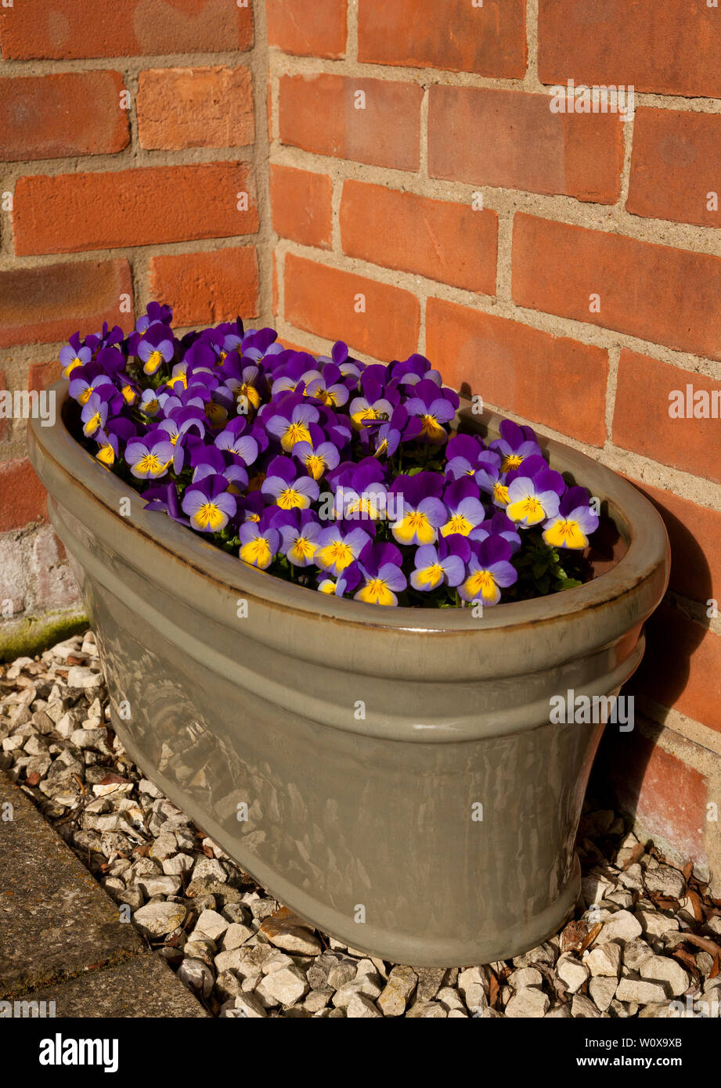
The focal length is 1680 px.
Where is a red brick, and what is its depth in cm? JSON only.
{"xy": [131, 208], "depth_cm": 145.3}
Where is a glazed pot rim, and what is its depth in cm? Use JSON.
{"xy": [347, 610], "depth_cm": 97.0}
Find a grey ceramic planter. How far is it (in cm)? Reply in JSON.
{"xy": [348, 765], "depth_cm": 102.3}
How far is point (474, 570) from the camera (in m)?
1.025
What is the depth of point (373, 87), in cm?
133.0
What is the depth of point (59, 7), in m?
1.365
